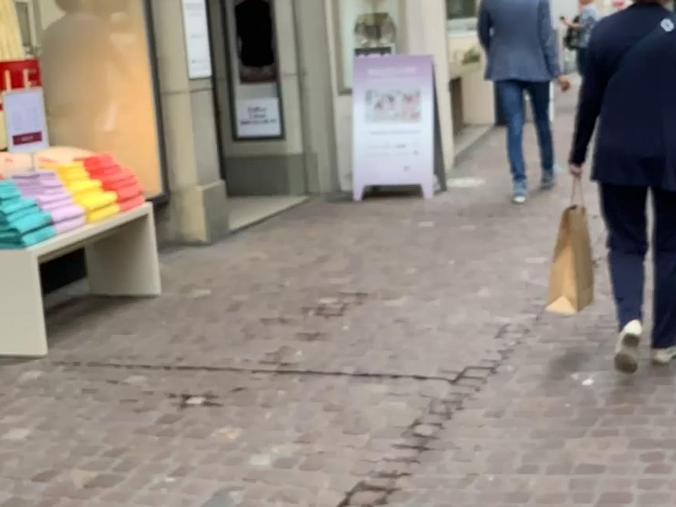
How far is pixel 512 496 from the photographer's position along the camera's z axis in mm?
3716

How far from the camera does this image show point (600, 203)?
476 cm

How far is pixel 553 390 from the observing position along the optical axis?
4.59 meters

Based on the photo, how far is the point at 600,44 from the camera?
4596 millimetres

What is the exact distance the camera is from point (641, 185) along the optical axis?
463 centimetres

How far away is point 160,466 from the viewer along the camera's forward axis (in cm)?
428
